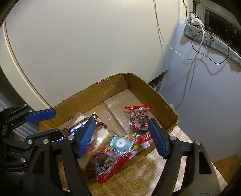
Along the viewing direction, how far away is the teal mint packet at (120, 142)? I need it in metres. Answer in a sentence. Relative to the camera, the teal mint packet at (120, 142) sits at a depth of 0.152m.
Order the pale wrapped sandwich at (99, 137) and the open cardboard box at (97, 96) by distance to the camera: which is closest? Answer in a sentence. Between the pale wrapped sandwich at (99, 137) and the open cardboard box at (97, 96), the one closer to the camera is the pale wrapped sandwich.
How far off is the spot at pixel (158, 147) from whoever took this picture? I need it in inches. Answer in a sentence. The spot at pixel (158, 147) sits 2.9in from the camera.
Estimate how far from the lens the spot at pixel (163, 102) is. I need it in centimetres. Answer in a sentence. The range from the camera to the spot at pixel (163, 102) is 16.1cm.
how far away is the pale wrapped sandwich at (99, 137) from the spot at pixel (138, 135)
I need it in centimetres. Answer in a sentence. The spot at pixel (138, 135) and the pale wrapped sandwich at (99, 137) are 7.2cm apart.
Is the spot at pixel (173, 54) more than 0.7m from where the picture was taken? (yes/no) no
